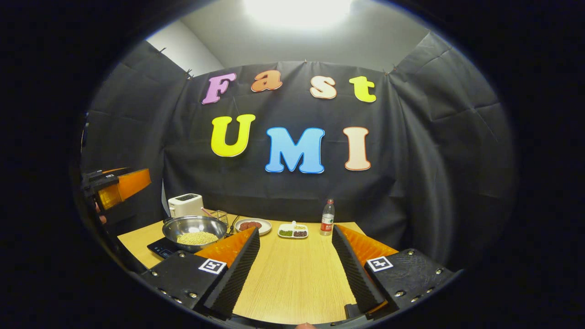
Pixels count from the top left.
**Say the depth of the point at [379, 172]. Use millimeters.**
805 millimeters.

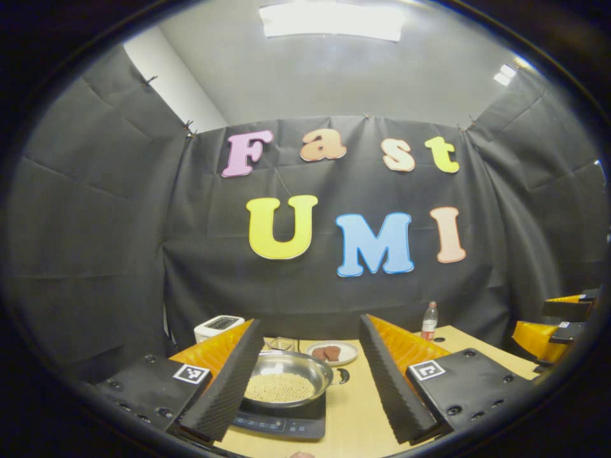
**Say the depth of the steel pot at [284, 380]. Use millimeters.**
416 millimeters.

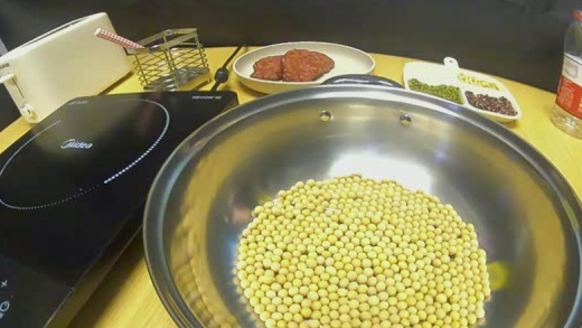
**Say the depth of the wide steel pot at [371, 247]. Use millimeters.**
233 millimeters.

